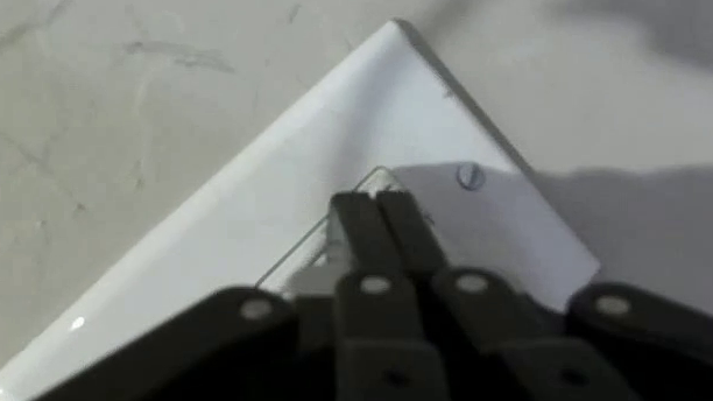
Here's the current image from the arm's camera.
So how far away from us is the switch at (283, 202) in this picture, in inches? -> 7.7 in.
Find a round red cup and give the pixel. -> I don't see any round red cup in this image.
What's the distance from my viewpoint to the surface at (344, 14), in inches? -> 8.2 in.
